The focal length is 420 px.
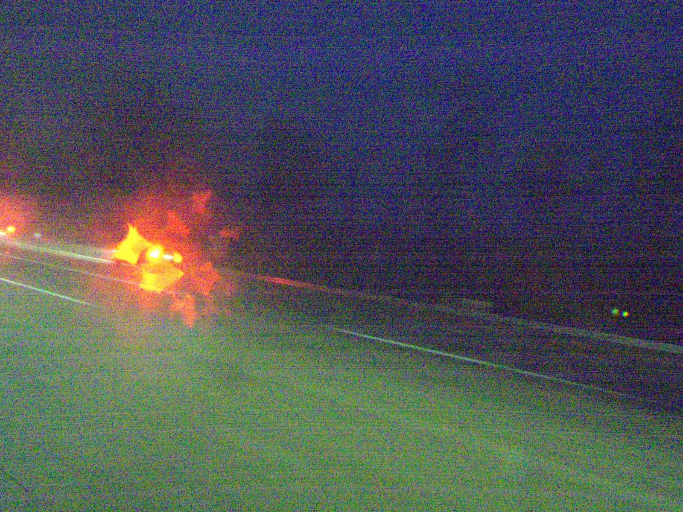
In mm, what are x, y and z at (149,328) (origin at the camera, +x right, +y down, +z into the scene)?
(-3362, 1222, 7354)

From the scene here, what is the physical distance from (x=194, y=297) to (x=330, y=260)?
948 inches

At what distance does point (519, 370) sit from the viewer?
818 cm

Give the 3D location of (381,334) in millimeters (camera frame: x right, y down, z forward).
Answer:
(937, 1787, 9847)

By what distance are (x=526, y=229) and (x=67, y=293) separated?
25373 mm

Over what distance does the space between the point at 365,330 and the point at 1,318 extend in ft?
22.8

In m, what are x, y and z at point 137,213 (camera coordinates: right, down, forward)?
(-21.86, -4.40, 45.33)

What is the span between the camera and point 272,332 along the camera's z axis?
862cm

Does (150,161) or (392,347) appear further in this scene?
(150,161)

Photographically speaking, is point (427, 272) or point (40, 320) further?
point (427, 272)

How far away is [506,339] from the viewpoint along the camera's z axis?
1604 cm

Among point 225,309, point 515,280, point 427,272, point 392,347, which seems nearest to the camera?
point 392,347

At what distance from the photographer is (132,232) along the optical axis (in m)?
45.8

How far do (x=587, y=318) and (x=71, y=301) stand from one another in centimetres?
2585

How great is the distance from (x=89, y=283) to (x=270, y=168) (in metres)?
41.4

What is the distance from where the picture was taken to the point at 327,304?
993 inches

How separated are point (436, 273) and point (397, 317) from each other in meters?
21.8

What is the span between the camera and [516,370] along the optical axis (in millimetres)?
8089

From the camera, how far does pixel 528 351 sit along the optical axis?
39.4 ft

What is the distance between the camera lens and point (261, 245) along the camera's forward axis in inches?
1668

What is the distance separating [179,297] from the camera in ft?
39.6

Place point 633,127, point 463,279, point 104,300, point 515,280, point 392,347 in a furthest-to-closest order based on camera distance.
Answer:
point 463,279, point 515,280, point 104,300, point 392,347, point 633,127

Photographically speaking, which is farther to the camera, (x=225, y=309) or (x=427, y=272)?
(x=427, y=272)
